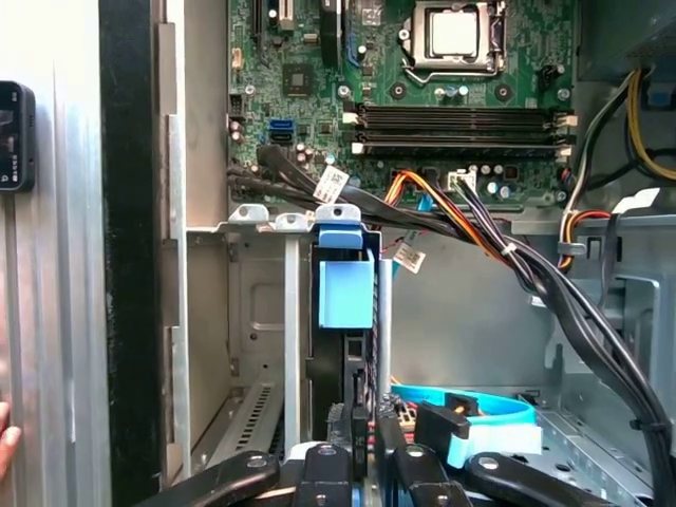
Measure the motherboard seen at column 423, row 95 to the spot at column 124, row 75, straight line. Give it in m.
0.211 metres
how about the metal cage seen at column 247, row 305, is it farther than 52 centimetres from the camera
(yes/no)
no
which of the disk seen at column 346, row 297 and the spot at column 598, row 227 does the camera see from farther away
the spot at column 598, row 227
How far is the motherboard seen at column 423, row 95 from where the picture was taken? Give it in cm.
29.4 centimetres
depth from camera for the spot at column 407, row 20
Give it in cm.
29.1 centimetres
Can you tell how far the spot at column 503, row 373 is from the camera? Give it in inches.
12.9 inches
